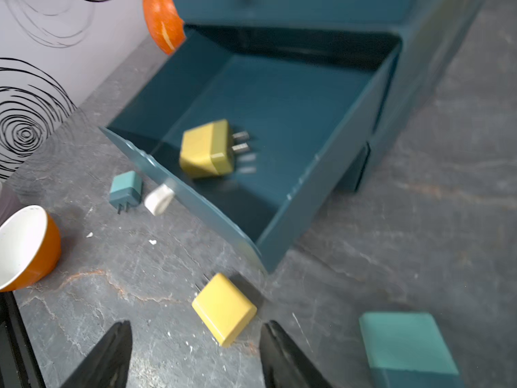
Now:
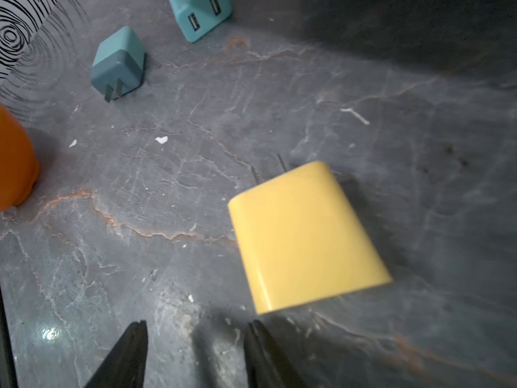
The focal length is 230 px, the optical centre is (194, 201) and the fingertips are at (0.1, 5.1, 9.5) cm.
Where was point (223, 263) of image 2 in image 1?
[185, 314]
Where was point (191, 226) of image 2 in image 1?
[169, 295]
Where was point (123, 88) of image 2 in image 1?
[129, 206]
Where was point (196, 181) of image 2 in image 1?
[172, 269]
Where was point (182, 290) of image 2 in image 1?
[164, 330]
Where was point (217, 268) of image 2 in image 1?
[182, 317]
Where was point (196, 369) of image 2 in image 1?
[171, 369]
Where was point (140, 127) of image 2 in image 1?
[139, 231]
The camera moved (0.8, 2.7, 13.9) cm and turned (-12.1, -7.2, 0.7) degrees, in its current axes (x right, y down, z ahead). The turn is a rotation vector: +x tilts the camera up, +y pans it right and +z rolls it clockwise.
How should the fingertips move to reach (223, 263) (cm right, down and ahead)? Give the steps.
In image 1: (185, 314)
Lens distortion: small
Without the rotation = (185, 314) rotated by (12.1, 7.2, -0.7) degrees = (215, 259)
Parallax in x = 215 - 223 = -8 px, too small to triangulate
Depth by eye ≈ 11.5 cm
Right of the camera ≈ 1.4 cm
Down from the camera ≈ 2.9 cm
Offset = (right, down, depth) - fingertips = (1.4, 2.9, 11.5) - (0.1, 5.1, 9.5) = (1.3, -2.2, 2.0) cm
Is that point where the fingertips would close? no
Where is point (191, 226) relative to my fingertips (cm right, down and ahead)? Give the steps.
In image 1: (169, 295)
Lens distortion: small, but non-square pixels can throw off triangulation
Depth by eye ≈ 13.2 cm
Right of the camera = (x - centre x) * depth / focal length = (191 - 194) * 13.2 / 230 = -0.2 cm
Down from the camera = (y - centre y) * depth / focal length = (226 - 201) * 13.2 / 230 = 1.4 cm
Offset = (right, down, depth) - fingertips = (-0.2, 1.4, 13.2) - (0.1, 5.1, 9.5) = (-0.3, -3.7, 3.7) cm
Is that point where the fingertips would close? no
